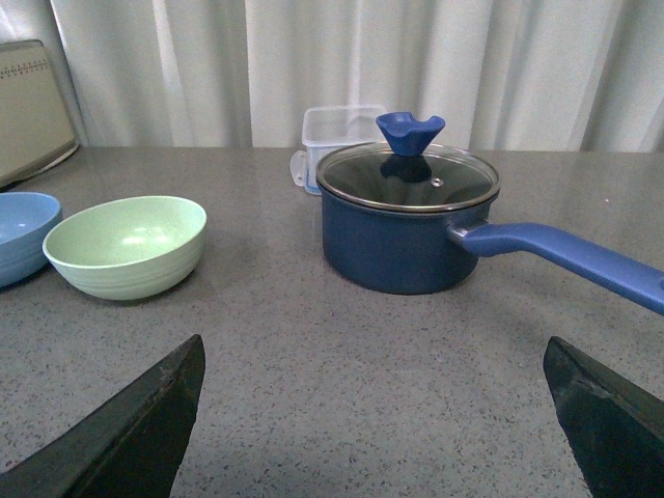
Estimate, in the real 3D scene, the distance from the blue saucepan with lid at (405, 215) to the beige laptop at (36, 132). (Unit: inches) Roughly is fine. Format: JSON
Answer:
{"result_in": 25}
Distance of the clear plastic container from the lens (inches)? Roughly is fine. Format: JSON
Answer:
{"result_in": 28}
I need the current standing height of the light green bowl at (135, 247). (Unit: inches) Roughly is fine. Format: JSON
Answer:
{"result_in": 2}
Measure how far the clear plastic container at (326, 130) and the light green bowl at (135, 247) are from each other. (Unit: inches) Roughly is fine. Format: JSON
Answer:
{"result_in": 16}
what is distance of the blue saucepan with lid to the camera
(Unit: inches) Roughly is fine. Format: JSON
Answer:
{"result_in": 13}
